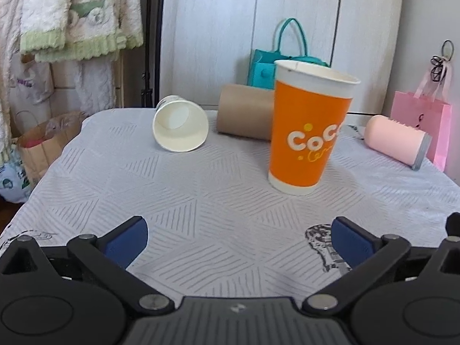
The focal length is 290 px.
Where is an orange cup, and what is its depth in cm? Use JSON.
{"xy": [312, 95], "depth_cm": 25.1}
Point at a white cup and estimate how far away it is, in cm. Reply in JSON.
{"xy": [180, 125], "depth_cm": 36.1}
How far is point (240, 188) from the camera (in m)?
0.307
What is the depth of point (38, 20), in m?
0.475
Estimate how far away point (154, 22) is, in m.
1.062
